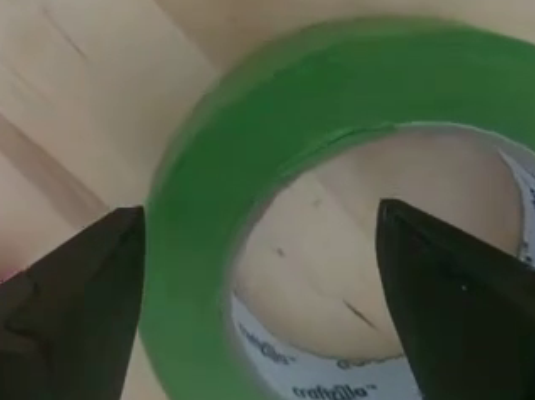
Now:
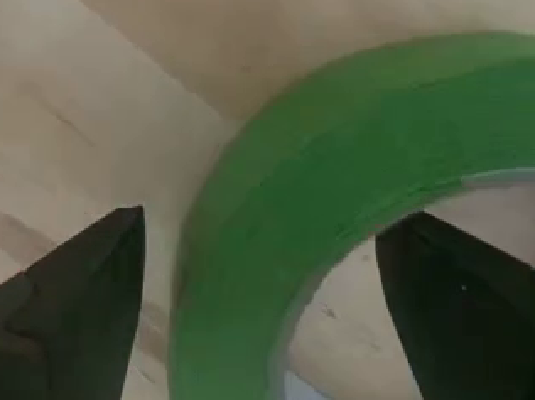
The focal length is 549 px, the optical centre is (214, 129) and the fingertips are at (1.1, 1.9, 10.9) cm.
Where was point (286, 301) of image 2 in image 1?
[236, 220]
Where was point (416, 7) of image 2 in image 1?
out of view
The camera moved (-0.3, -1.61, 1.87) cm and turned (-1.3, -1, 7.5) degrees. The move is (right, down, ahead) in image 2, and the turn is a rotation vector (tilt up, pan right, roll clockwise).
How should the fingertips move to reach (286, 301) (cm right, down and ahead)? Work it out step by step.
Same point in image 1: (236, 220)
Lens distortion: small
Without the rotation = (236, 220) rotated by (1.3, 1, -7.5) degrees = (256, 203)
Shift in y = 203 - 301 = -98 px
Pixels from centre = 203 - 129 = 74 px
Depth = (focal length * move down - pixels from centre * move ahead) / shift = (549 * (-1.61) - 74 * 1.87) / (-98) = (-883.89 - 138.38) / (-98) = -1022.27 / (-98) = 10.4 cm
Right of the camera = (x - centre x) * depth / focal length = (286 - 214) * 10.4 / 549 = 1.4 cm
Down from the camera = (y - centre y) * depth / focal length = (301 - 129) * 10.4 / 549 = 3.3 cm
Offset = (right, down, depth) - fingertips = (1.4, 3.3, 10.4) - (1.1, 1.9, 10.9) = (0.3, 1.4, -0.5) cm
Between the fingers? maybe
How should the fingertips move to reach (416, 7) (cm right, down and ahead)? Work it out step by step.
Same point in image 1: out of view, so can't triangulate
Estimated depth: about 10.5 cm
Right of the camera = (x - centre x) * depth / focal length = (416 - 214) * 10.5 / 549 = 3.9 cm
Down from the camera = (y - centre y) * depth / focal length = (7 - 129) * 10.5 / 549 = -2.3 cm
Offset = (right, down, depth) - fingertips = (3.9, -2.3, 10.5) - (1.1, 1.9, 10.9) = (2.8, -4.2, -0.4) cm
Between the fingers? no
